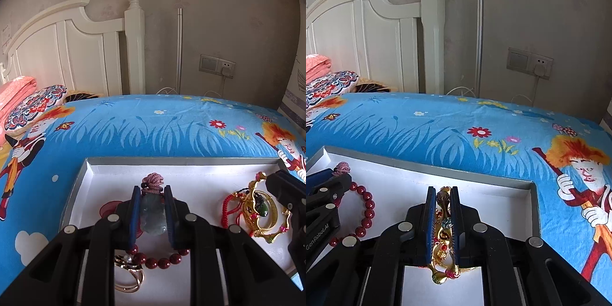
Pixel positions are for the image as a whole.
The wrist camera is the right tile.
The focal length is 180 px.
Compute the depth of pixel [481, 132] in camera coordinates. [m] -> 0.310
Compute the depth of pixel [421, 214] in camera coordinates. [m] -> 0.087
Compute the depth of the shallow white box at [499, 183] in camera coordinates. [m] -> 0.192
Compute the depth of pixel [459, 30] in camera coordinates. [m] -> 0.593
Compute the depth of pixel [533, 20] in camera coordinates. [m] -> 0.471
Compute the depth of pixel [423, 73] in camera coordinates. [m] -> 0.734
